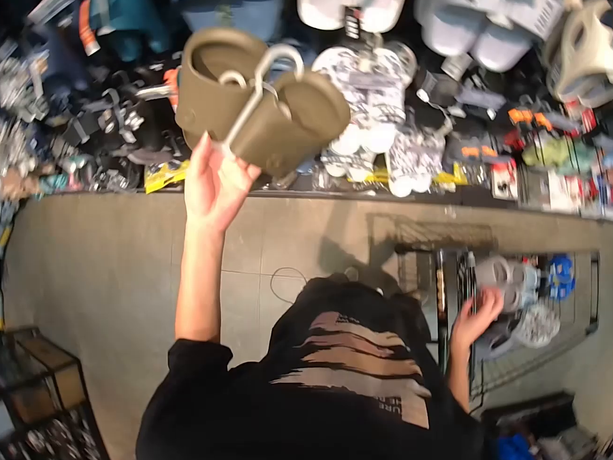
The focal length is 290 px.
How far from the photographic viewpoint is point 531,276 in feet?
2.837

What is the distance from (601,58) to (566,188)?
141.1cm

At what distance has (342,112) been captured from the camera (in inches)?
12.22

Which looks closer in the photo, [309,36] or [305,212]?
[309,36]

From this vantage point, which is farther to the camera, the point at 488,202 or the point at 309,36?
the point at 488,202

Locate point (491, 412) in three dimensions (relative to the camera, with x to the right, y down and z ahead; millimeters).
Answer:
(1208, 1290, 1390)

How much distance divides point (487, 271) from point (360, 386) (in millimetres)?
880

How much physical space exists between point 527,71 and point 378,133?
517 millimetres

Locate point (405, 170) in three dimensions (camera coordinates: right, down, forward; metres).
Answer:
(0.337, -0.206, 0.938)

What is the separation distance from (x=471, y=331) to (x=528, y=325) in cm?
62.6

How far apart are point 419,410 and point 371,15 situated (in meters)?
0.609

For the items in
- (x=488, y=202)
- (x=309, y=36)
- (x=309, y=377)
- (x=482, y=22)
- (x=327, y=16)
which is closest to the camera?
(x=309, y=377)

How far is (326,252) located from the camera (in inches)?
62.51

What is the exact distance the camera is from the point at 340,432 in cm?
21.3

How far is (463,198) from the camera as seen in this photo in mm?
1390

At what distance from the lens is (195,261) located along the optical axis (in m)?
0.391

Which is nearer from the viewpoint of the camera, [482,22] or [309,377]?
[309,377]

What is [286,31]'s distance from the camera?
1.947ft

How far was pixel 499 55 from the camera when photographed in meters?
0.378

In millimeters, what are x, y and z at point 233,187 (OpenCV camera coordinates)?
(-101, -57, 385)

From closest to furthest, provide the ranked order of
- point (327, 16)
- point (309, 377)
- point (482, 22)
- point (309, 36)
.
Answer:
1. point (309, 377)
2. point (482, 22)
3. point (327, 16)
4. point (309, 36)

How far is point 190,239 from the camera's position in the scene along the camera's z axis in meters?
0.389

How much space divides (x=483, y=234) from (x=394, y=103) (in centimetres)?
126.2
